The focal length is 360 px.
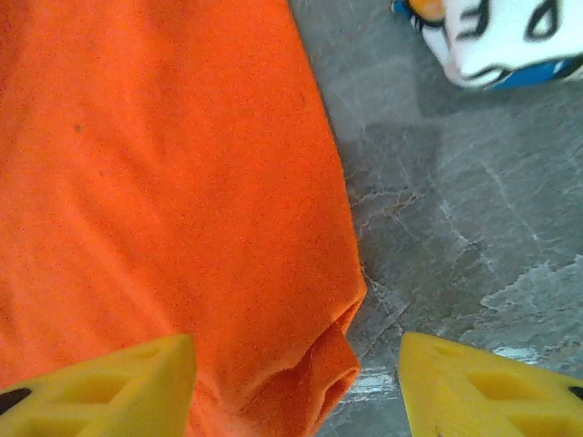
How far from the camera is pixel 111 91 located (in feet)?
0.381

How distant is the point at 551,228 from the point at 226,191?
9.1cm

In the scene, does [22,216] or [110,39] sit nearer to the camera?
[110,39]

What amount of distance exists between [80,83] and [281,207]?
0.271 ft

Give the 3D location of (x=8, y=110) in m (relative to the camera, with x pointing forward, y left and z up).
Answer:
(0.129, 0.105, 0.038)

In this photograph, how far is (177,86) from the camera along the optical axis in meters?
0.111

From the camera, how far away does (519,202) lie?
0.313ft

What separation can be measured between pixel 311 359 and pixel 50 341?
4.24 inches

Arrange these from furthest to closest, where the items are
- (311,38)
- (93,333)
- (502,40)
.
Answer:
(93,333) > (311,38) > (502,40)

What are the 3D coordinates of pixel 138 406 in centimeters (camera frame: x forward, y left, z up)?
(6.2, 2.8, -3.3)

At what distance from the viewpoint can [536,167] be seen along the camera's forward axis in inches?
3.66

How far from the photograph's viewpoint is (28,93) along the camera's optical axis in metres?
0.126

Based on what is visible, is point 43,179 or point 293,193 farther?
point 43,179

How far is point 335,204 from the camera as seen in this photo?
0.333 feet

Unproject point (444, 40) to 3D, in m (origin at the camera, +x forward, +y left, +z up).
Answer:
(0.083, -0.035, 0.041)

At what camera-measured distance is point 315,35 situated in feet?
0.333

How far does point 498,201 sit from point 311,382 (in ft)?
0.235

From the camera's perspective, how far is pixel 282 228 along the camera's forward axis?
10.4 cm

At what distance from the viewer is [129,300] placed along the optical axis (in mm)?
118

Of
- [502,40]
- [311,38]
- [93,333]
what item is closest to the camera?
[502,40]

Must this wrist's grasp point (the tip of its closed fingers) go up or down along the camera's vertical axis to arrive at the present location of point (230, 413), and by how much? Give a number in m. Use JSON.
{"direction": "down", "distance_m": 0.025}

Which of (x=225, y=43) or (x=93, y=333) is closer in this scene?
(x=225, y=43)

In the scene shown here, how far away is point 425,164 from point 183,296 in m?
0.083

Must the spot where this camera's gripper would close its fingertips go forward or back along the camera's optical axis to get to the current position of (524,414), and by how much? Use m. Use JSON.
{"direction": "back", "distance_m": 0.036}

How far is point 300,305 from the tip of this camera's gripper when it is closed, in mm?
13

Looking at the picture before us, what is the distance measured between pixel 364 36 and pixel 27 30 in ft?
0.377

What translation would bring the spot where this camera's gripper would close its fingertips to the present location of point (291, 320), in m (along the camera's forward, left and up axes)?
(0.009, 0.001, 0.005)
